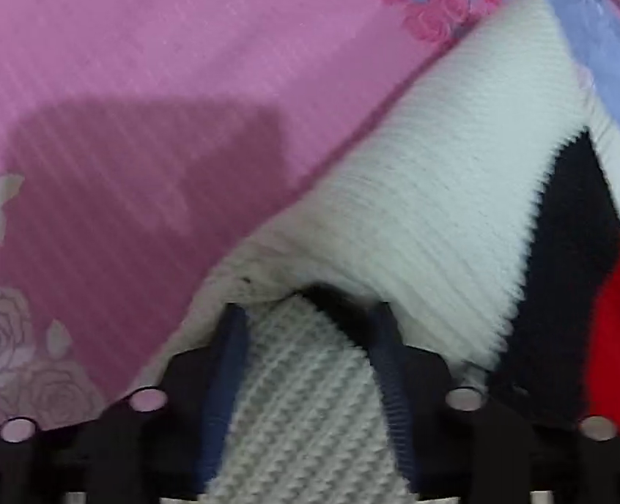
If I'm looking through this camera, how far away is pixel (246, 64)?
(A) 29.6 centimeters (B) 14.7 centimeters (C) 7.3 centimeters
B
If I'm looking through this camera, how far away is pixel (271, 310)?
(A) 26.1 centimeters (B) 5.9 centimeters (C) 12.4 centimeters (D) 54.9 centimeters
C
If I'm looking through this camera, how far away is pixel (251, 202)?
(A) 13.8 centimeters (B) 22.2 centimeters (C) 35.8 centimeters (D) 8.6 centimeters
A
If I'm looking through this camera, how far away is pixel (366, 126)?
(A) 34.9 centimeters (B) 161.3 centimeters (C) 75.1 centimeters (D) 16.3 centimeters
D
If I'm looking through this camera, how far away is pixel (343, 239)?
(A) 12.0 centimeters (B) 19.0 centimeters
A
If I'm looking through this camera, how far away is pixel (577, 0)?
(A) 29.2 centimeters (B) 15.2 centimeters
A
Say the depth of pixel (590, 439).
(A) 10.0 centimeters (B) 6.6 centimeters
B
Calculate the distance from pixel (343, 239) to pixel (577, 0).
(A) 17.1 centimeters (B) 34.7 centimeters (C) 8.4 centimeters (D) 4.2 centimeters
B
